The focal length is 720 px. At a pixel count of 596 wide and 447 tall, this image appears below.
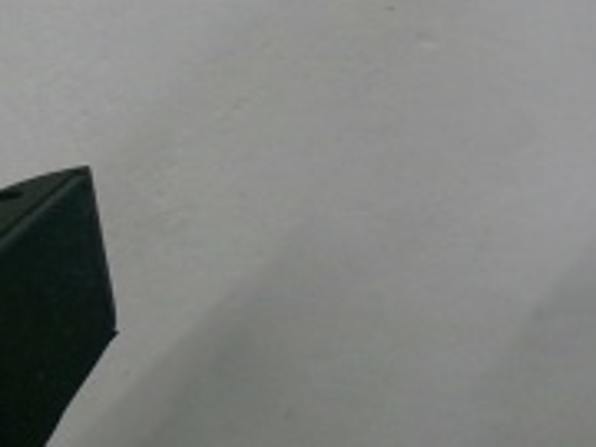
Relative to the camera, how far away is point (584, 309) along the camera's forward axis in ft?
0.356

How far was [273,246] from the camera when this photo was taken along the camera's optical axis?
12.3 cm

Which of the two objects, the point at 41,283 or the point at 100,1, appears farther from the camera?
the point at 100,1

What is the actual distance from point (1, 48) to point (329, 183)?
0.248 ft

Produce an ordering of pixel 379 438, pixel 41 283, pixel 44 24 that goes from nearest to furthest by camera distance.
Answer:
1. pixel 41 283
2. pixel 379 438
3. pixel 44 24

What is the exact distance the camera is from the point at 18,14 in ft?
0.503

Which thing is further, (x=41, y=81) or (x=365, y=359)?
(x=41, y=81)

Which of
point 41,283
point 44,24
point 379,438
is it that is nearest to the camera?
point 41,283

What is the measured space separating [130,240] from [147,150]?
0.017m

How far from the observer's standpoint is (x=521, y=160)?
11.9 centimetres

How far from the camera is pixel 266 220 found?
125 millimetres

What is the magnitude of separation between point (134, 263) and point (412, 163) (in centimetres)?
5.1

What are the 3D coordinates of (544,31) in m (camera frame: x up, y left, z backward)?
(0.035, -0.045, -0.126)

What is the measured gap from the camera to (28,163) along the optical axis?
14.0 cm

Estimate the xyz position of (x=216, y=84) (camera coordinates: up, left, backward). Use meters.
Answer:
(0.026, 0.015, -0.137)

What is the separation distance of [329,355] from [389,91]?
49mm

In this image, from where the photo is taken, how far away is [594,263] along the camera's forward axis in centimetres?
11.0

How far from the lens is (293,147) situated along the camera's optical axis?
5.08 inches

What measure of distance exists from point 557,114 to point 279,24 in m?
0.055

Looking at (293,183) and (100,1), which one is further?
(100,1)

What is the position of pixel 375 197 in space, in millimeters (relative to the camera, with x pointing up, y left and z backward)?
(5, -14, -122)

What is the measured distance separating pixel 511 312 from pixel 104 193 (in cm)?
7.5

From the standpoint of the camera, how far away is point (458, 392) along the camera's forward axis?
10.8 centimetres
